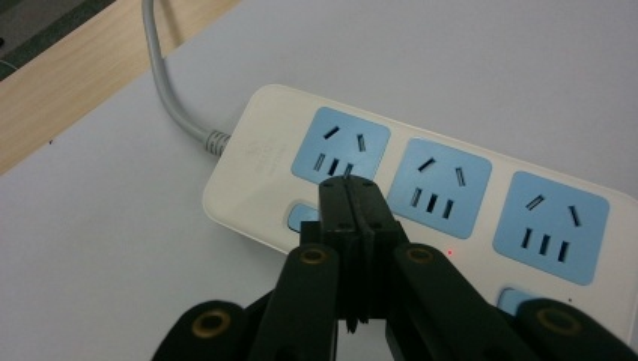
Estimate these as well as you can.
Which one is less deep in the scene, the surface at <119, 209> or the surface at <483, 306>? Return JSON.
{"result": "surface at <483, 306>"}

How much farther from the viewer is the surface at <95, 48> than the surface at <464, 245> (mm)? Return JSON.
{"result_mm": 126}

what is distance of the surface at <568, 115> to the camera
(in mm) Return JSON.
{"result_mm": 164}

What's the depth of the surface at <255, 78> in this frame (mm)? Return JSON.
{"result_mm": 194}

